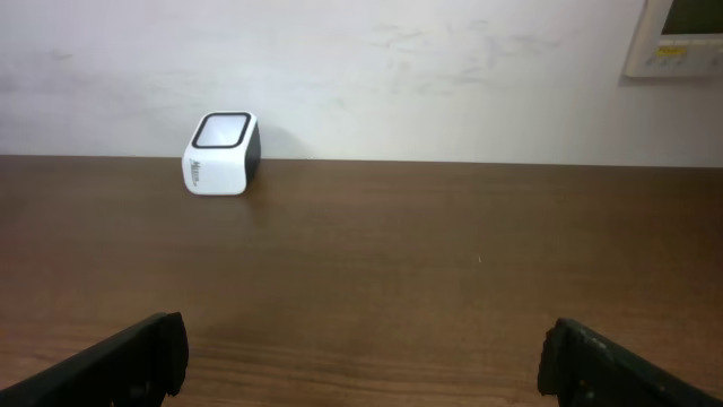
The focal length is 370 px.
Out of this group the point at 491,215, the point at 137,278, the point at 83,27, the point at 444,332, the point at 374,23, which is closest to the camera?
the point at 444,332

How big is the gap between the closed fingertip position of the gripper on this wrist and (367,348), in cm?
21.6

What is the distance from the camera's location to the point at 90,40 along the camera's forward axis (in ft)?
1.886

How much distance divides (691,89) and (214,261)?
692mm

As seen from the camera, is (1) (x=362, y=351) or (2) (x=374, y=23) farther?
(2) (x=374, y=23)

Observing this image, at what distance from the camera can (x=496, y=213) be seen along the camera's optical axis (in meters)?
0.474

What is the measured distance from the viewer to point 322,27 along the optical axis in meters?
0.535

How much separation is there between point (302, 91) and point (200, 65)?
16.6cm

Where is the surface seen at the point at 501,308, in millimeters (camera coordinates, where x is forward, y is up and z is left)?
(330, -96, -129)

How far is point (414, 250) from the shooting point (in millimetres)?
409

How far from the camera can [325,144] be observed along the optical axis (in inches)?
24.56

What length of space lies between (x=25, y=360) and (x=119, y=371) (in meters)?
0.322

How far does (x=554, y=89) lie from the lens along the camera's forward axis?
0.546 m

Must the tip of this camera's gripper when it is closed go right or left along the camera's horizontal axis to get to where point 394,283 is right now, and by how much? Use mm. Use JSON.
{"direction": "right", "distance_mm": 36}

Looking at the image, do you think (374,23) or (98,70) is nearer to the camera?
(374,23)

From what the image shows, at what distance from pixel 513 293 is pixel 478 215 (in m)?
0.141

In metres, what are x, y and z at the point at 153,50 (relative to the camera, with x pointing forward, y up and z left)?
(0.574, 0.239, 0.324)

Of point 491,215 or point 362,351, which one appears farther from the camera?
point 491,215

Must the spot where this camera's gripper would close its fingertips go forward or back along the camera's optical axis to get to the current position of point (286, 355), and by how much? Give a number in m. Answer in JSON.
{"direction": "forward", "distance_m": 0.195}

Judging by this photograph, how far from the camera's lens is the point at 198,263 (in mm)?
393

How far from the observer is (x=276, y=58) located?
56.3 centimetres

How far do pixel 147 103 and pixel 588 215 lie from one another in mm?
694

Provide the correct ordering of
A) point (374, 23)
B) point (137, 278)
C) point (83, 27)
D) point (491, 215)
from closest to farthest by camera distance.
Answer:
1. point (137, 278)
2. point (491, 215)
3. point (374, 23)
4. point (83, 27)

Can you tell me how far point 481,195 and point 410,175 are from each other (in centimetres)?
11.3

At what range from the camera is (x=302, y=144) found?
0.628 meters

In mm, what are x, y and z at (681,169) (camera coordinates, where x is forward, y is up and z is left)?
(584, 53, -521)

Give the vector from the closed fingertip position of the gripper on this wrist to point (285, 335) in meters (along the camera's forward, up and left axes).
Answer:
(0.214, -0.077, 0.061)
